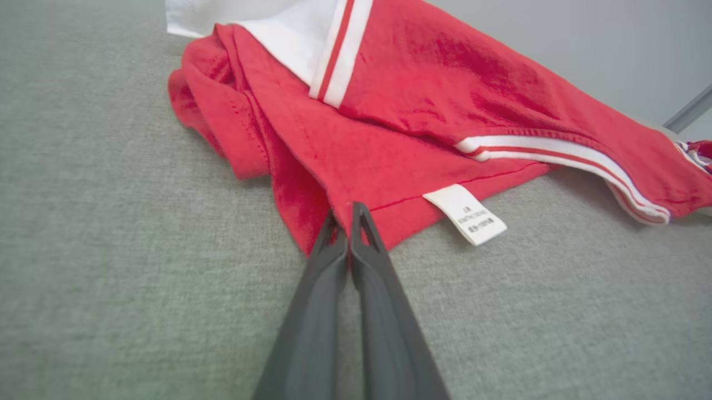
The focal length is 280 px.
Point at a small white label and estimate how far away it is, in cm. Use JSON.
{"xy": [466, 214], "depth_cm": 12.2}
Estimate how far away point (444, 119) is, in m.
0.155
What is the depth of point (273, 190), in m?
0.112
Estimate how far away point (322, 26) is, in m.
0.149
